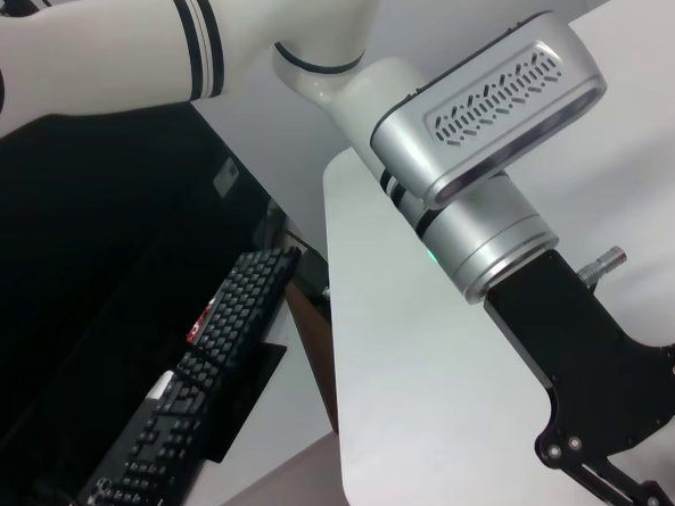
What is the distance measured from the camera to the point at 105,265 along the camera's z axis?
763 millimetres

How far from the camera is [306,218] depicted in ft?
2.954

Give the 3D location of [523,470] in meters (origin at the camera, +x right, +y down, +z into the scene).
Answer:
(0.103, 0.121, 0.385)

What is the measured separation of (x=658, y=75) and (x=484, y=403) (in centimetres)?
29.4

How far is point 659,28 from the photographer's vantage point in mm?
565

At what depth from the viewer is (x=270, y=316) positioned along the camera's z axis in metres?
0.947

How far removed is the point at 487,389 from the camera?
0.433m

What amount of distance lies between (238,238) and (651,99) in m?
0.559

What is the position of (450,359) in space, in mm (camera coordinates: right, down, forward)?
(76, 73, 466)

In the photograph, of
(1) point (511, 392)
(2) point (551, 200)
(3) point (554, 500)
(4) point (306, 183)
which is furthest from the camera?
(4) point (306, 183)

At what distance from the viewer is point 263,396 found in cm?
85.8

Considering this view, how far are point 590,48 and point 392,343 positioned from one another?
12.50 inches

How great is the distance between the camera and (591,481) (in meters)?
0.306

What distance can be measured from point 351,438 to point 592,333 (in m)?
0.216

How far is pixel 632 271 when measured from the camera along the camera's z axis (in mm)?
428

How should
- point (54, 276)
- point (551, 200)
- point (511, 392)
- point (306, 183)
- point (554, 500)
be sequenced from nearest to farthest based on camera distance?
point (554, 500) → point (511, 392) → point (551, 200) → point (54, 276) → point (306, 183)

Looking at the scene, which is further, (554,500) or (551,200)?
(551,200)

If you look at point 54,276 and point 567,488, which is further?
point 54,276

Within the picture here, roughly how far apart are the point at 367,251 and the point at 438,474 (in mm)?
228

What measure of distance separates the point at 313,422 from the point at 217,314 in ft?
0.853

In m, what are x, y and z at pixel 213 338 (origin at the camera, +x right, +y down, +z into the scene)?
(-0.168, 0.116, 0.940)

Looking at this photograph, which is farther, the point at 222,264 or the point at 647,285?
the point at 222,264

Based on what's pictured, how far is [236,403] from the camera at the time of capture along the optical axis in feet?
2.873
